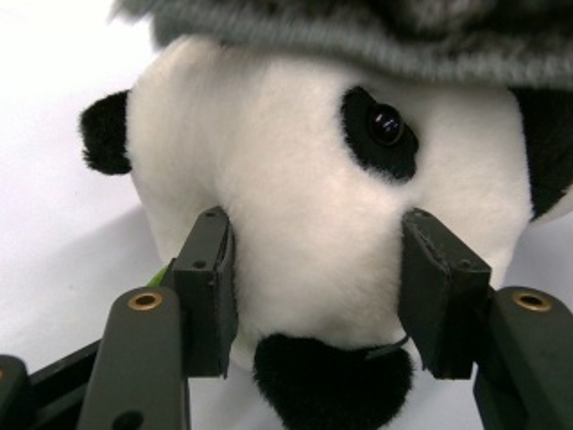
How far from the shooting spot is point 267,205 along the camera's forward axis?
0.293 ft

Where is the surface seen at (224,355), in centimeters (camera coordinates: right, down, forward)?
(-1.2, 2.7, 7.4)

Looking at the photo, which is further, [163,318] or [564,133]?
[564,133]

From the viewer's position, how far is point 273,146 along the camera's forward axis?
9.0cm

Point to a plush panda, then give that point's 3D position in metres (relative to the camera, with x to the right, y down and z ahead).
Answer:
[321, 180], at (0.008, -0.008, 0.089)

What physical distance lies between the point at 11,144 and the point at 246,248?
0.163m

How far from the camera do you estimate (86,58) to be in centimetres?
23.5

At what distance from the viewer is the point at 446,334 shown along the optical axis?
6.8cm

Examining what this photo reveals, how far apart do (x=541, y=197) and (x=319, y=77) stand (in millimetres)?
76

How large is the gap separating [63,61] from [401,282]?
0.241 metres

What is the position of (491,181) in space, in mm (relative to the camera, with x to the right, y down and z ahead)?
(47, -8, 90)

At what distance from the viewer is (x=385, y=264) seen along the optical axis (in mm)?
84

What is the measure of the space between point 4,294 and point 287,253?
0.121m

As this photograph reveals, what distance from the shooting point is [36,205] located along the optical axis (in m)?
0.165

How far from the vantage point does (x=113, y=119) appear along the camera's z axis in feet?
0.367

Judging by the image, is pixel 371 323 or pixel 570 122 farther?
pixel 570 122

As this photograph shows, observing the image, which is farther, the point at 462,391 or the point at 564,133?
the point at 462,391

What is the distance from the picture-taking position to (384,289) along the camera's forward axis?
84mm
